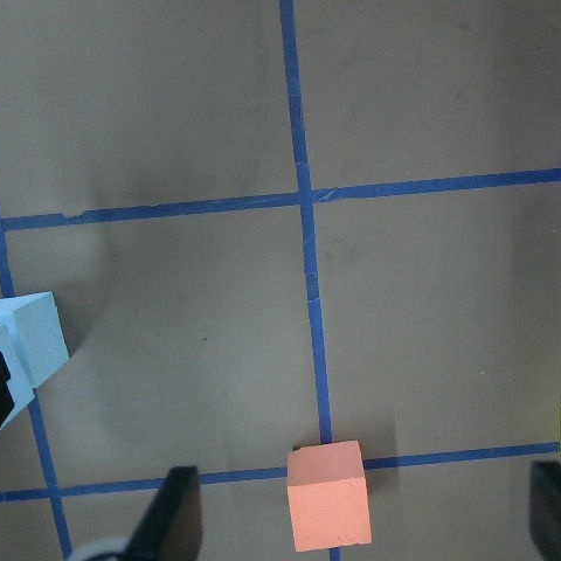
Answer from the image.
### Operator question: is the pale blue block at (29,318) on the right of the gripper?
no

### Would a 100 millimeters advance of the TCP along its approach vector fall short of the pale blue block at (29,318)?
yes

